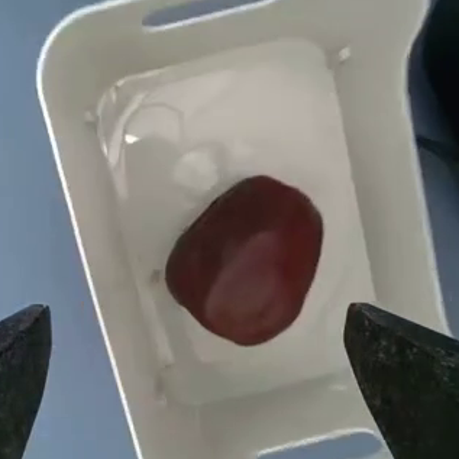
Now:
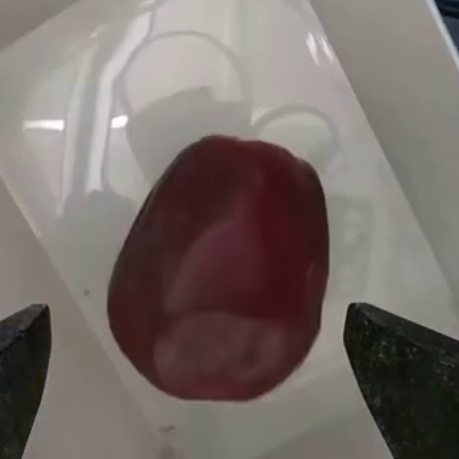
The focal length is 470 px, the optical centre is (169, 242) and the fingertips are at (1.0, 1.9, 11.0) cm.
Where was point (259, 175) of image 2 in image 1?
[292, 209]
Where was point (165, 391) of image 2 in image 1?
[205, 327]
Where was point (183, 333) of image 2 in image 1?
[227, 292]
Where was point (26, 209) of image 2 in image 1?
[121, 183]
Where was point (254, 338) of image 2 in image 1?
[267, 304]
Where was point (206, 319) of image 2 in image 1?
[244, 286]
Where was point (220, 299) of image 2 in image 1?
[254, 276]
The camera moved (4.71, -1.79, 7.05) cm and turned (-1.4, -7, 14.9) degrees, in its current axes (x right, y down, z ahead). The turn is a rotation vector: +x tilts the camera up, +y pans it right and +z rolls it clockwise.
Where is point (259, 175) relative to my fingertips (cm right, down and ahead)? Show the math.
Same point in image 1: (292, 209)
Lens distortion: small
With the camera's turn undone = (292, 209) rotated by (1.4, 7, -14.9) degrees = (341, 157)
Parallax in x = 341 - 259 = 82 px
Pixels from centre = 341 - 169 = 172 px
Depth = (focal length * move right - pixels from centre * move ahead) / parallax = (470 * 4.71 - 172 * 7.05) / 82 = (2213.7 - 1212.6) / 82 = 1001.1 / 82 = 12.2 cm
Right of the camera = (x - centre x) * depth / focal length = (259 - 169) * 12.2 / 470 = 2.3 cm
Down from the camera = (y - centre y) * depth / focal length = (175 - 242) * 12.2 / 470 = -1.7 cm
From the fingertips = (right, down, depth) - fingertips = (2.3, -1.7, 12.2) - (1.0, 1.9, 11.0) = (1.3, -3.6, 1.2) cm
If I closed now, would that point be between the fingertips? no
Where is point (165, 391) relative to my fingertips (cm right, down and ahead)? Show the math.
Same point in image 1: (205, 327)
Lens distortion: small
With the camera's turn undone = (205, 327) rotated by (1.4, 7, -14.9) degrees = (282, 297)
Parallax in x = 282 - 165 = 117 px
Pixels from centre = 282 - 169 = 113 px
Depth = (focal length * move right - pixels from centre * move ahead) / parallax = (470 * 4.71 - 113 * 7.05) / 117 = (2213.7 - 796.65) / 117 = 1417.05 / 117 = 12.1 cm
Right of the camera = (x - centre x) * depth / focal length = (165 - 169) * 12.1 / 470 = -0.1 cm
Down from the camera = (y - centre y) * depth / focal length = (391 - 242) * 12.1 / 470 = 3.8 cm
From the fingertips = (right, down, depth) - fingertips = (-0.1, 3.8, 12.1) - (1.0, 1.9, 11.0) = (-1.1, 1.9, 1.1) cm
If I closed now, would that point be between the fingertips? no
